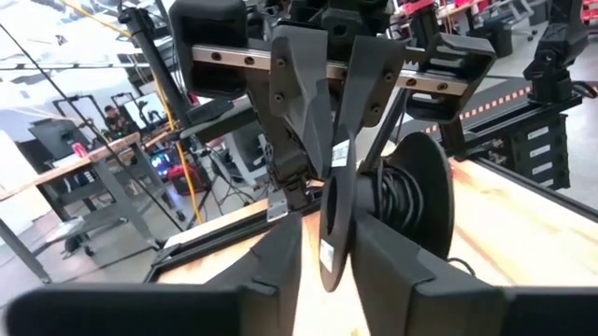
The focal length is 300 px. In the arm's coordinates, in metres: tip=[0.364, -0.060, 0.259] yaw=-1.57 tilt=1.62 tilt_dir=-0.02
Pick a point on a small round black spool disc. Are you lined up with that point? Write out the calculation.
Small round black spool disc: pixel (334, 243)
Where the gripper would land if lowered vertically: (331, 228)
Gap right in the image ≈ -0.001 m
Gap up in the image ≈ -0.004 m
Image right, in the arm's axes = (cos(yaw), sin(yaw)) = (cos(-1.57), sin(-1.57)) = (0.001, -1.000)
Image up, in the arm's axes = (-sin(yaw), cos(yaw)) = (1.000, 0.001)
Move = gap right · image right + gap up · image up = -0.001 · (0.001, -1.000) + (-0.004) · (1.000, 0.001) = (-0.004, 0.001) m
Target = tip + move = (0.364, -0.060) + (-0.004, 0.001) = (0.360, -0.059) m
Length of the move = √((-0.004)² + 0.001²) = 0.004 m
Lined up (within 0.02 m)? 0.004 < 0.02, so yes
